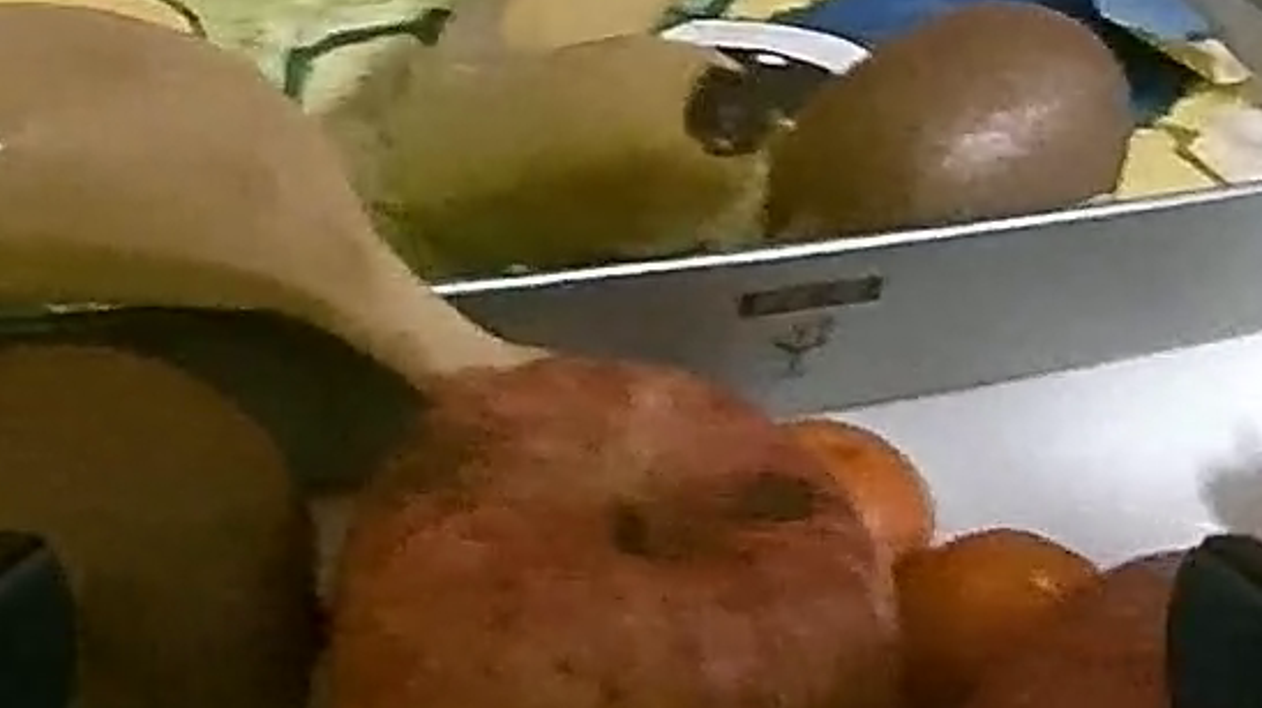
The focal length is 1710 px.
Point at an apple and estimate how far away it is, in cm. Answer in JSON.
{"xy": [610, 674], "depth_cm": 15.3}
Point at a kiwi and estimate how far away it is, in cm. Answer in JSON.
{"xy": [995, 111], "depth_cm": 26.2}
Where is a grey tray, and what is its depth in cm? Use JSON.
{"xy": [1124, 280], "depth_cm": 27.5}
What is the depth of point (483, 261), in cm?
25.2
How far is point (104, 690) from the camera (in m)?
0.162
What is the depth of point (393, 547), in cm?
16.5
